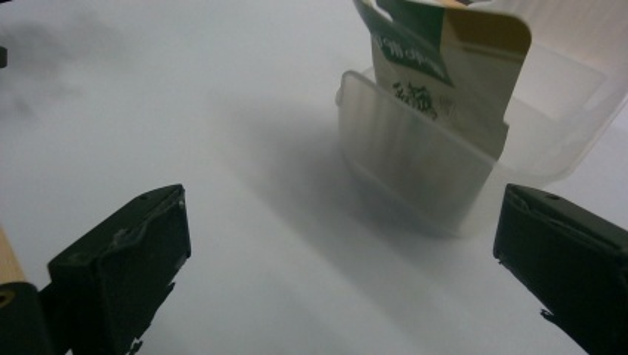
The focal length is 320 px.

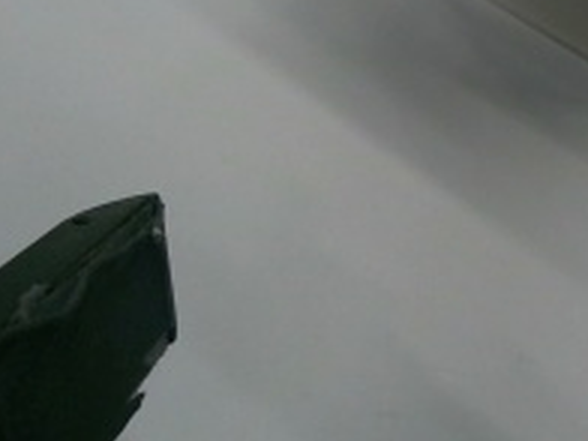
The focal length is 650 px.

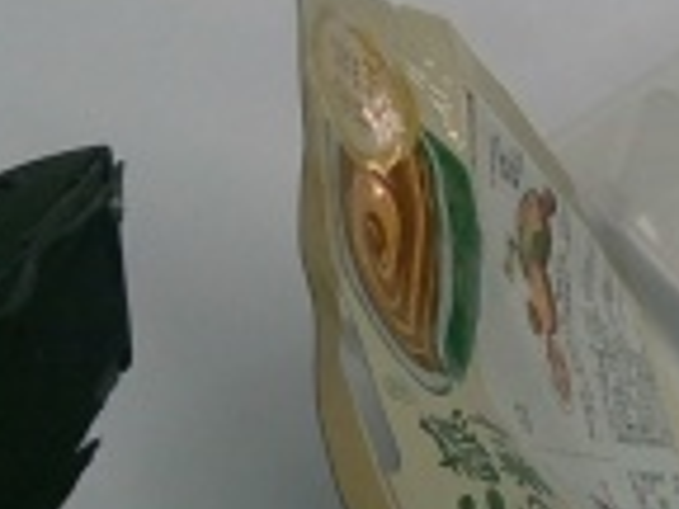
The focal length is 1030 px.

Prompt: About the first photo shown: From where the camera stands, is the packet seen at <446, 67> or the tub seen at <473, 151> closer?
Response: The packet

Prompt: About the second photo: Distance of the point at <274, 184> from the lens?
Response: Around 203 millimeters

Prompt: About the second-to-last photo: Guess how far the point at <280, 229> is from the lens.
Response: Around 194 millimeters

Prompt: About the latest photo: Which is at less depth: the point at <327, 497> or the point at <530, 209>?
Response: The point at <530, 209>

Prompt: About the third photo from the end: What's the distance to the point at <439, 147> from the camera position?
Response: Around 178 millimeters

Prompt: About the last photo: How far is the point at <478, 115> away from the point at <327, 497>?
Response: Around 116 millimeters

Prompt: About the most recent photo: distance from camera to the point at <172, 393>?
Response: Around 263 millimeters

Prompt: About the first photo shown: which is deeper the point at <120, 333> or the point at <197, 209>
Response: The point at <197, 209>

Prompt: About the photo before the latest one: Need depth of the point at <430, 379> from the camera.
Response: Around 166 millimeters

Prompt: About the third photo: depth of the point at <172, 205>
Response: Around 285 millimeters

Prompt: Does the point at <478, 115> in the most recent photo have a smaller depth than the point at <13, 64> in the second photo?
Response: Yep

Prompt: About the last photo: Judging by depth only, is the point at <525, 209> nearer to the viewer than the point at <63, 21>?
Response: Yep

